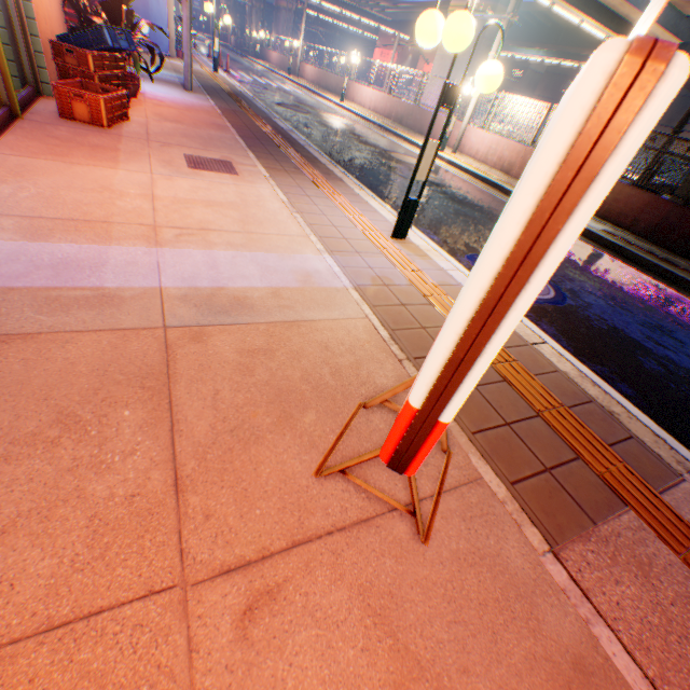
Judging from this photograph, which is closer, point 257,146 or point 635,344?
point 635,344

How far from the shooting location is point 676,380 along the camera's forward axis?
3898mm

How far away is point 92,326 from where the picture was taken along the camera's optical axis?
2.06 meters

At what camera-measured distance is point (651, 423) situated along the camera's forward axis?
3115 mm

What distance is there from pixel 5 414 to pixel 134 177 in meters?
3.41

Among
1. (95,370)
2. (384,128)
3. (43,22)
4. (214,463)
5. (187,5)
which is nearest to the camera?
(214,463)

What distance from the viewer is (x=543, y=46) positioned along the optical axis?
33031 millimetres

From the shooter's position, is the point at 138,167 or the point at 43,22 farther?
the point at 43,22

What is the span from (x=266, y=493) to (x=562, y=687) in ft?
4.35

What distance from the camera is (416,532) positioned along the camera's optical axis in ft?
5.20

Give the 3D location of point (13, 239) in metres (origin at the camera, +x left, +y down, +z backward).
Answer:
(2.41, -0.76, -2.51)

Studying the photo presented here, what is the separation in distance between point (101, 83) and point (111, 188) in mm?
3503

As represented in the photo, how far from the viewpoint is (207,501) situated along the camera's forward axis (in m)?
1.46

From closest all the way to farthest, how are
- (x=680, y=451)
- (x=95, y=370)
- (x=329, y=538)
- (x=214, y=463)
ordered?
1. (x=329, y=538)
2. (x=214, y=463)
3. (x=95, y=370)
4. (x=680, y=451)

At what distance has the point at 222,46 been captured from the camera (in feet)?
149

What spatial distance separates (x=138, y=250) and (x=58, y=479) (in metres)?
2.00

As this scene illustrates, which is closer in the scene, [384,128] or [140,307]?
[140,307]

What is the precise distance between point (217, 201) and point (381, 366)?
2.98 m

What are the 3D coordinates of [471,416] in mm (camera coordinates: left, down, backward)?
(-834, 472, -2271)

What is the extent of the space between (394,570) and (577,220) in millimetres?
1430

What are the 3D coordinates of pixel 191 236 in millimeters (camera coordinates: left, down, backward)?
(1429, -1008, -3209)

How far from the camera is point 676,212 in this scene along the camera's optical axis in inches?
336

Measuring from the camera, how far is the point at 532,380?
9.11 feet
